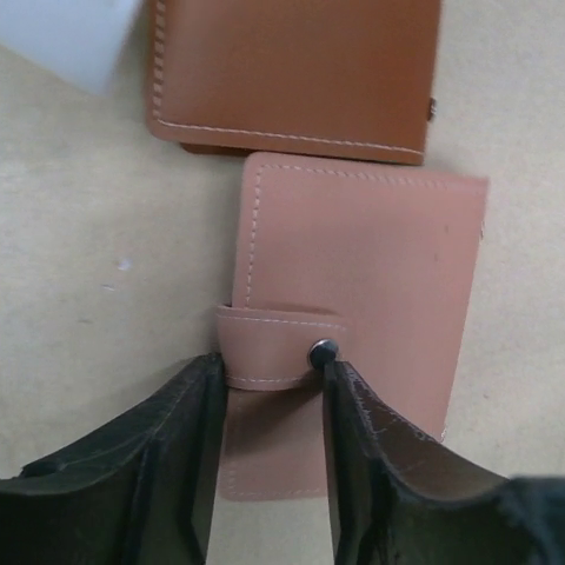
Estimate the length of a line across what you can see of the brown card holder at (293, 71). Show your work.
Real size ≈ 7.6 cm
Edge pixels: (148, 70), (431, 82)
Apparent size = √((431 - 148)² + (82 - 70)²) = 283 px
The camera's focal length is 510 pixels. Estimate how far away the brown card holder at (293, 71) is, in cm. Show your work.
Depth = focal length × real size / apparent size = 510 × 7.6 / 283 = 13.7 cm
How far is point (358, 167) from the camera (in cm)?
13.9
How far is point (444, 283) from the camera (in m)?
0.155
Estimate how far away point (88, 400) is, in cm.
14.7
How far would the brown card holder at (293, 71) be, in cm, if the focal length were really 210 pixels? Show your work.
Depth = focal length × real size / apparent size = 210 × 7.6 / 283 = 5.6 cm
